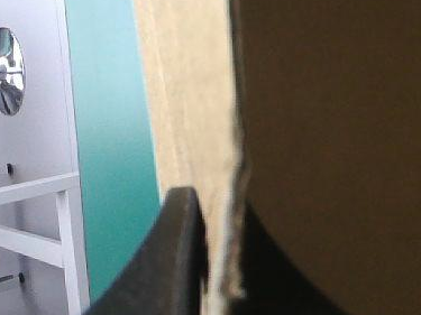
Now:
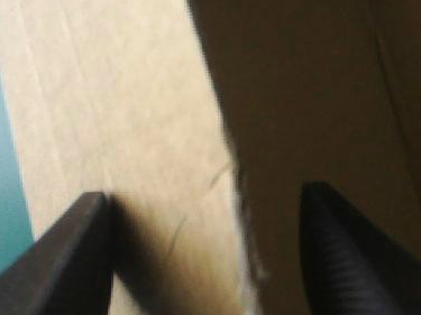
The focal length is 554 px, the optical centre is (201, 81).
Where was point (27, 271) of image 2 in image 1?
on the gripper
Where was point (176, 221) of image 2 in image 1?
moved
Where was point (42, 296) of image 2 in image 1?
on the gripper
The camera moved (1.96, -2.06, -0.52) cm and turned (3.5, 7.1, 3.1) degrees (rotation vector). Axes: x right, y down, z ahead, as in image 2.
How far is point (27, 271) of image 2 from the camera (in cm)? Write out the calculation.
Match in image 1: it moves with the camera, so can't triangulate
Estimated depth ≈ 8.4 cm
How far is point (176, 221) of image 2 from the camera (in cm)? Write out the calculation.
Match in image 1: it moved, so can't triangulate
Estimated depth ≈ 10.5 cm
